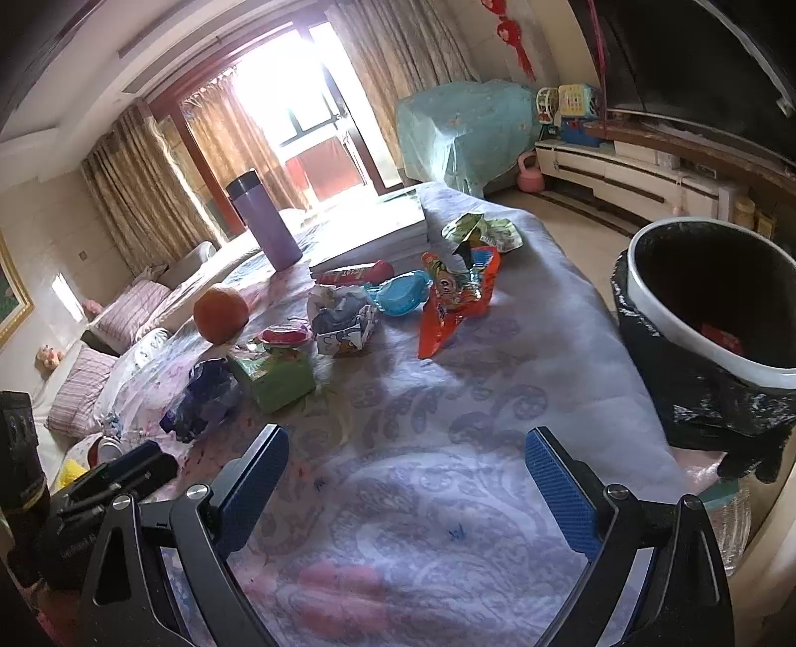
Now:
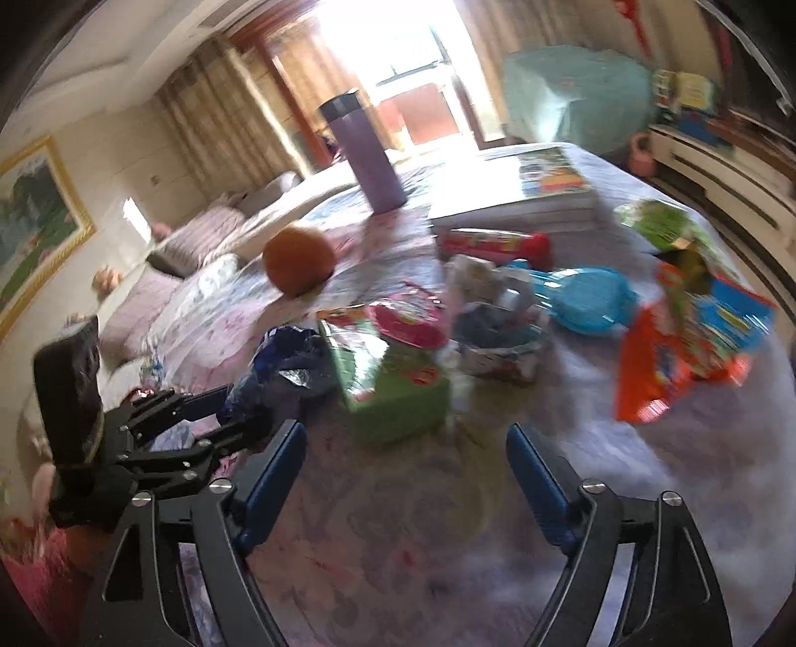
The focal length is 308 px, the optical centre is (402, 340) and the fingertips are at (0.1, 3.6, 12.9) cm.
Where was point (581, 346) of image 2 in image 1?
[399, 324]
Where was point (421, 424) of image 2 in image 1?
[301, 393]
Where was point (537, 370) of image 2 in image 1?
[367, 343]
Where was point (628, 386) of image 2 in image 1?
[425, 336]
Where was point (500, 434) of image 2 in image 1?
[347, 384]
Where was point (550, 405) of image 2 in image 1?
[376, 361]
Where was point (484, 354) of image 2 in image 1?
[325, 335]
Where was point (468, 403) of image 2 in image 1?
[329, 374]
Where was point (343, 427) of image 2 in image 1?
[256, 408]
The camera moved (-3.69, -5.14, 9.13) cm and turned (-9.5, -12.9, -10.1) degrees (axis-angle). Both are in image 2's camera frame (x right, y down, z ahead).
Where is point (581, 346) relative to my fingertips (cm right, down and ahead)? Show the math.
Match in image 1: (399, 324)
Lens distortion: too large to triangulate
Depth ≈ 14.2 cm
Right of the camera ≈ 9.4 cm
Down from the camera ≈ 0.3 cm
From the fingertips = (right, down, depth) - fingertips = (9.4, 0.3, 14.2) - (0.1, 3.6, 12.9) = (9.3, -3.3, 1.3) cm
Between the fingers? no
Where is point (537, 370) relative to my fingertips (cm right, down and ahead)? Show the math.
Match in image 1: (367, 343)
Lens distortion: too large to triangulate
Depth ≈ 14.7 cm
Right of the camera ≈ 6.9 cm
Down from the camera ≈ 1.5 cm
From the fingertips = (right, down, depth) - fingertips = (6.9, 1.5, 14.7) - (0.1, 3.6, 12.9) = (6.8, -2.1, 1.8) cm
Between the fingers? no
